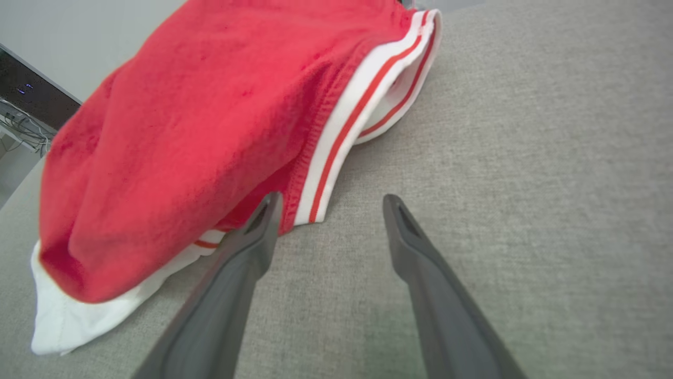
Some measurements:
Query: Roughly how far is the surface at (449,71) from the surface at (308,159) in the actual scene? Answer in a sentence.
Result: Taking depth into account, the surface at (449,71) and the surface at (308,159) are 118 mm apart.
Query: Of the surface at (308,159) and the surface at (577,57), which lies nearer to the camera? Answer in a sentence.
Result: Comparing how far the surface at (308,159) and the surface at (577,57) are from the camera, the nearer is the surface at (308,159).
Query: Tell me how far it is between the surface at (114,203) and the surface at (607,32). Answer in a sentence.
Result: The direct distance between the surface at (114,203) and the surface at (607,32) works out to 272 mm.
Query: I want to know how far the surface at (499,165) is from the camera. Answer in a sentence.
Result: The z-distance from the camera to the surface at (499,165) is 120 mm.
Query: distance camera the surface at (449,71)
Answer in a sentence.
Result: Relative to the camera, the surface at (449,71) sits at a depth of 167 mm.
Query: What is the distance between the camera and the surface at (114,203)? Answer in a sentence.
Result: The estimated depth of the surface at (114,203) from the camera is 93 mm.
